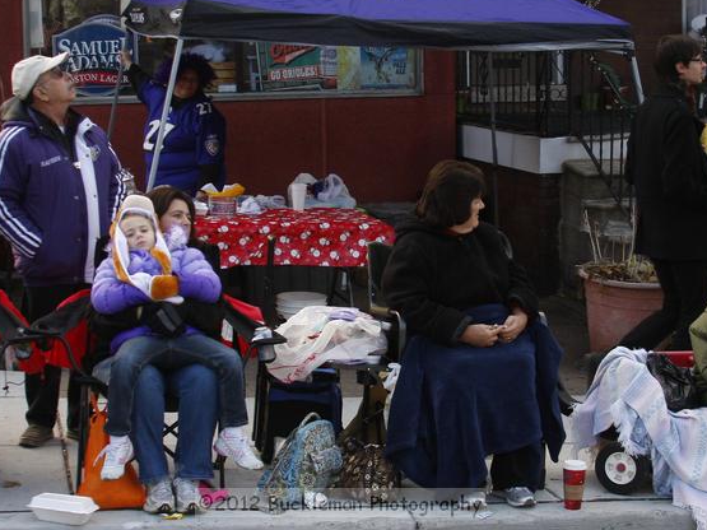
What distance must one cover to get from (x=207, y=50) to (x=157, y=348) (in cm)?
590

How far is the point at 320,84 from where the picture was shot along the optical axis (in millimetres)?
11192

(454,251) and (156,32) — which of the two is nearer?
(454,251)

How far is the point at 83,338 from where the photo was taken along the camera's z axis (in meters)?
6.30

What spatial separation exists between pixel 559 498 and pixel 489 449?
437 millimetres

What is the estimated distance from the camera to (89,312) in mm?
6022

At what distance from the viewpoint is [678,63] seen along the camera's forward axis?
714 cm

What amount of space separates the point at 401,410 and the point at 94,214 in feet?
5.86

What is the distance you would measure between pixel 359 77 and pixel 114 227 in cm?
569

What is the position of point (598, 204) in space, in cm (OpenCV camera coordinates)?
(177, -44, 1006)

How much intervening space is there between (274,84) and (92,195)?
4837 millimetres

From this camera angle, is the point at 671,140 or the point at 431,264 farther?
the point at 671,140

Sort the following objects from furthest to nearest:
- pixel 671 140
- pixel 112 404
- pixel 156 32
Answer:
pixel 156 32
pixel 671 140
pixel 112 404

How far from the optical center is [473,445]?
5707mm

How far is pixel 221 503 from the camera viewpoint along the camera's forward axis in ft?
18.9

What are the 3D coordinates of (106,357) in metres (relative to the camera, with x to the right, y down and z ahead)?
(-1.07, 0.40, 6.04)

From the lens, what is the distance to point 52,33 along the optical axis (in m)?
10.8

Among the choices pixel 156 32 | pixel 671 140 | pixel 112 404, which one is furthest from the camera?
pixel 156 32

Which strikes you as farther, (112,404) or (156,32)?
(156,32)

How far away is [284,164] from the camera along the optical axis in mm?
11171

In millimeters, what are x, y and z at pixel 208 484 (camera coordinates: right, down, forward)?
(-616, 932, 5929)

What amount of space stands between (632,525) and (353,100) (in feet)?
19.8

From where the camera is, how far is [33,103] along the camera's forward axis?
20.9ft
